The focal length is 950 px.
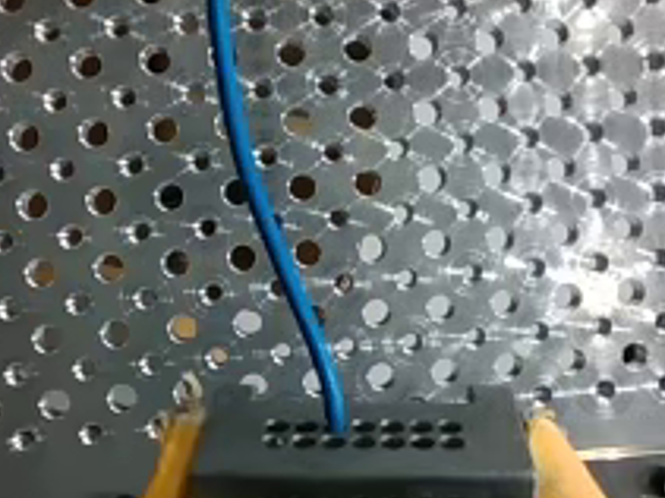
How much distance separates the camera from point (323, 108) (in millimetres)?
290

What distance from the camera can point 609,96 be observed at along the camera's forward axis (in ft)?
0.97

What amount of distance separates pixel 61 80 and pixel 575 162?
0.513 ft

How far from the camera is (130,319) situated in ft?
0.94

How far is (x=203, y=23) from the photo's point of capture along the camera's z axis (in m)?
0.29

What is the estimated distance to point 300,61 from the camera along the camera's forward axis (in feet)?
0.96

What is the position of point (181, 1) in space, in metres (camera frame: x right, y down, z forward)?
(-0.044, -0.072, 0.287)

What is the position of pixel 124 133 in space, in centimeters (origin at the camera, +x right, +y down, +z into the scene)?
(-6.2, -3.4, 28.7)

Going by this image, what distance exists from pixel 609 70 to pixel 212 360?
5.93 inches

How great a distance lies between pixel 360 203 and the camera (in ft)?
0.95

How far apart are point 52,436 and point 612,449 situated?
175 millimetres

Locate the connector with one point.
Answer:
(360,471)

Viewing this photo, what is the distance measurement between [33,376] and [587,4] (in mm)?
202

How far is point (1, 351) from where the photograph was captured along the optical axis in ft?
0.94

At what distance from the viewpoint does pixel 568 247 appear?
0.966 feet
